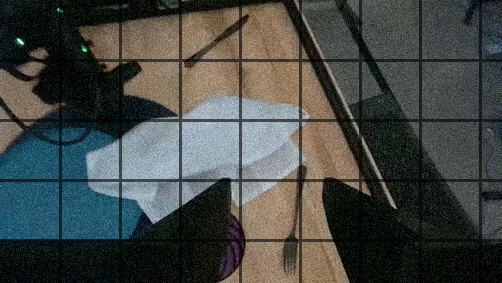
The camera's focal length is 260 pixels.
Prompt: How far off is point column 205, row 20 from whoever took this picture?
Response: It's about 64.0 cm away.

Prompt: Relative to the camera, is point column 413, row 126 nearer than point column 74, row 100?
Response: No

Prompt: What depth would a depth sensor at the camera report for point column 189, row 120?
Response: That's 48.8 cm.

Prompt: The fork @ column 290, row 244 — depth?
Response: Close to 47.2 cm.

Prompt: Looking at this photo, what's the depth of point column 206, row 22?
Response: That's 63.8 cm.

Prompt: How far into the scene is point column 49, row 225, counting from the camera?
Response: It's about 42.5 cm away.

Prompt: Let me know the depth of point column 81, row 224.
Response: About 43.1 cm from the camera.

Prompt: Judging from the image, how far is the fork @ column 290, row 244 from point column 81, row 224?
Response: Estimated: 37.2 cm.

